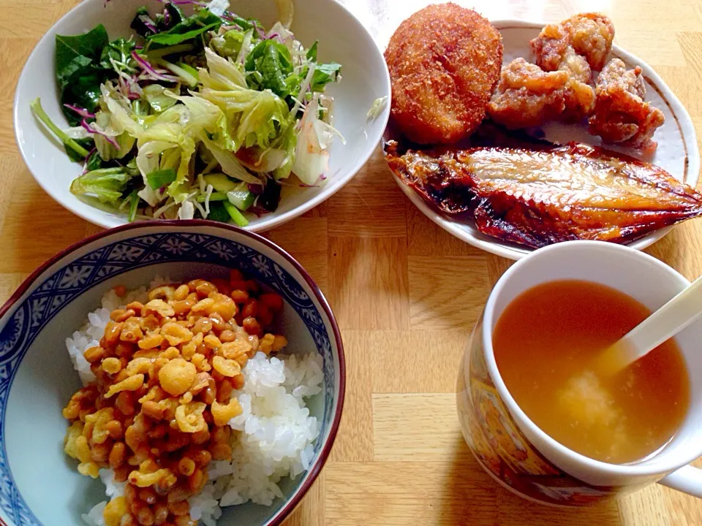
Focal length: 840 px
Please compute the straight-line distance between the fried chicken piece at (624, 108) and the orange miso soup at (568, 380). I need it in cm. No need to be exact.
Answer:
roughly 17 cm
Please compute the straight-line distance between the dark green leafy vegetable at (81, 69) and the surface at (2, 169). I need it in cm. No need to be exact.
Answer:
roughly 6 cm
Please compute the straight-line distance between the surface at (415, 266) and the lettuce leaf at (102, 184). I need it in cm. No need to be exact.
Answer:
roughly 15 cm
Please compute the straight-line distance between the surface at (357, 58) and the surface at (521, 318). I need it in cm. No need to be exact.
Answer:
roughly 18 cm
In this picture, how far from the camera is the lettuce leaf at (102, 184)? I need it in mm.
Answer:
roughly 392 mm
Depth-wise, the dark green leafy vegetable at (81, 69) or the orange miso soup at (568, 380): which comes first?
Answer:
the orange miso soup
